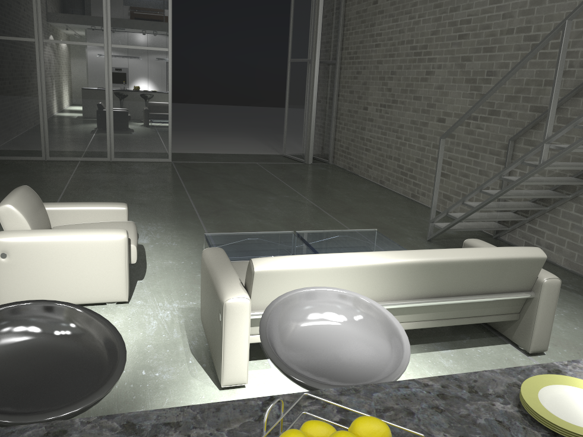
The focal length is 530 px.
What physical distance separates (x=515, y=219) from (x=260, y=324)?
14.9 ft

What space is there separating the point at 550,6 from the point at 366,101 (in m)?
4.23

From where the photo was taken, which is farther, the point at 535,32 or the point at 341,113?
the point at 341,113

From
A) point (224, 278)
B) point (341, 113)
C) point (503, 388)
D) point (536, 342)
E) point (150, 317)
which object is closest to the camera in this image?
point (503, 388)

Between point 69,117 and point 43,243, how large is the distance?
6486 millimetres

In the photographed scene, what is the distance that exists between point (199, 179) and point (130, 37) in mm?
2928

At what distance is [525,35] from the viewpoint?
554 cm

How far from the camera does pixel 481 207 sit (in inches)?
192

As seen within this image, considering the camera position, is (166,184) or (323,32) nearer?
(166,184)

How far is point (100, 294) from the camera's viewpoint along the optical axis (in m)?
3.61

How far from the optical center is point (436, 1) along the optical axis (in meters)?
7.12

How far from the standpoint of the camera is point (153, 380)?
282 cm

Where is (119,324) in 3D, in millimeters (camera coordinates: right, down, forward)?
(-1124, 690, 3423)

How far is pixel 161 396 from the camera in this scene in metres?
2.68

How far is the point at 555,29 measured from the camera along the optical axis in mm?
3970

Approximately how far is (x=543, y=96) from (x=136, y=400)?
4.77m

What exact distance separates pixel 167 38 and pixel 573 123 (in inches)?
290

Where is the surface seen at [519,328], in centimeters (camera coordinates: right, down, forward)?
(146, 70, 338)

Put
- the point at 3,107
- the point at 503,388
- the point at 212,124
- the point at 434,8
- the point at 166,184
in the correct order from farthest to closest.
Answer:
the point at 212,124 > the point at 3,107 > the point at 166,184 > the point at 434,8 > the point at 503,388

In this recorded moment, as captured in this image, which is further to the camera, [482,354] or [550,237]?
[550,237]

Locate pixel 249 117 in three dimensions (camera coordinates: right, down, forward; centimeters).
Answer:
(-183, -435, 2264)

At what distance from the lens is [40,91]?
8934 mm

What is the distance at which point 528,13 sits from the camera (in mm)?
5501
